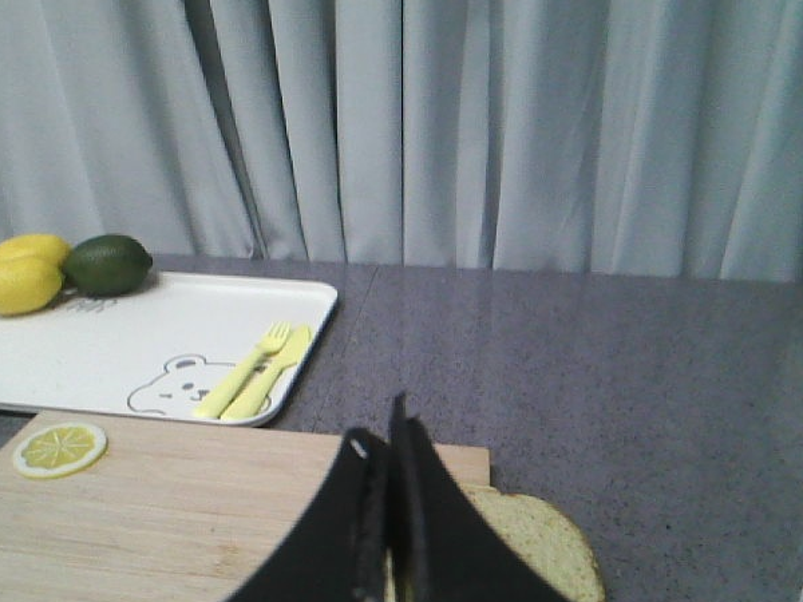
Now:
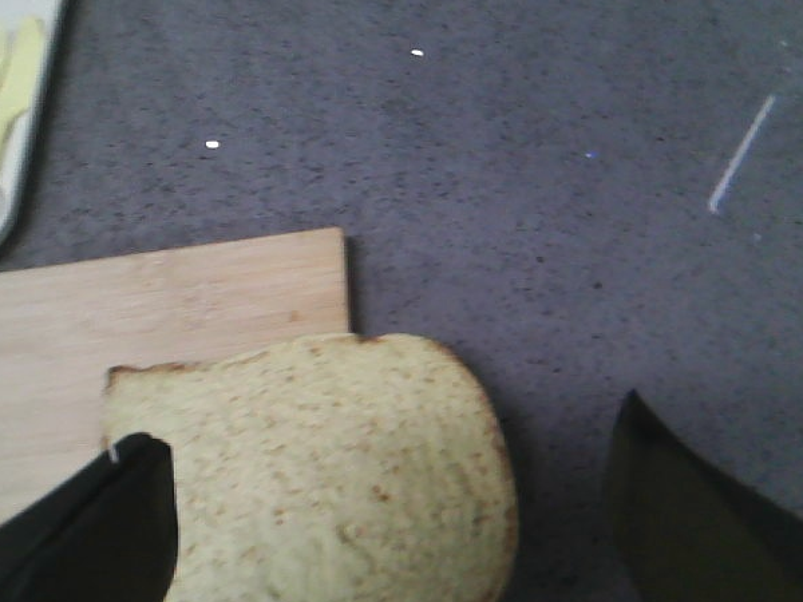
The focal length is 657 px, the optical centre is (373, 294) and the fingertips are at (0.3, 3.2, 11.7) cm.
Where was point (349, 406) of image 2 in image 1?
[494, 524]
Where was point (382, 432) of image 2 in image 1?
[514, 542]
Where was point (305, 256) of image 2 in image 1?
[464, 458]
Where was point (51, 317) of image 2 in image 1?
[298, 456]
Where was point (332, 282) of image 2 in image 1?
[481, 475]
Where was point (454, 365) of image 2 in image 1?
[564, 519]
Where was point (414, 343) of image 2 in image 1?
[537, 502]
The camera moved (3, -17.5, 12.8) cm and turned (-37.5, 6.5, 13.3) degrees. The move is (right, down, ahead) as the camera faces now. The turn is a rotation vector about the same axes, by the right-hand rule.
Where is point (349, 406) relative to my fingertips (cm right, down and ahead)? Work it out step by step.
In image 1: (494, 524)
Lens distortion: small
Without the rotation = (494, 524) rotated by (37.5, -6.5, -13.3) degrees = (414, 56)
Disparity in y = 56 - 406 = -350 px
Pixels from centre = 56 - 294 = -238 px
Depth = (focal length * move down - pixels from centre * move ahead) / disparity = (657 * (-17.5) - (-238) * 12.8) / (-350) = (-11497.5 - (-3046.4)) / (-350) = -8451.1 / (-350) = 24.1 cm
Right of the camera = (x - centre x) * depth / focal length = (349 - 373) * 24.1 / 657 = -0.9 cm
Down from the camera = (y - centre y) * depth / focal length = (406 - 294) * 24.1 / 657 = 4.1 cm
Offset = (right, down, depth) - fingertips = (-0.9, 4.1, 24.1) - (0.3, 3.2, 11.7) = (-1.2, 0.9, 12.4) cm
Between the fingers? no
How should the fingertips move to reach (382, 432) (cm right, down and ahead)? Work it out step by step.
In image 1: (514, 542)
Lens distortion: small
Without the rotation = (514, 542) rotated by (37.5, -6.5, -13.3) degrees = (435, 69)
Disparity in y = 69 - 432 = -363 px
Pixels from centre = 69 - 294 = -225 px
Depth = (focal length * move down - pixels from centre * move ahead) / disparity = (657 * (-17.5) - (-225) * 12.8) / (-363) = (-11497.5 - (-2880)) / (-363) = -8617.5 / (-363) = 23.7 cm
Right of the camera = (x - centre x) * depth / focal length = (382 - 373) * 23.7 / 657 = 0.3 cm
Down from the camera = (y - centre y) * depth / focal length = (432 - 294) * 23.7 / 657 = 5.0 cm
Offset = (right, down, depth) - fingertips = (0.3, 5.0, 23.7) - (0.3, 3.2, 11.7) = (0.0, 1.8, 12.0) cm
Between the fingers? no
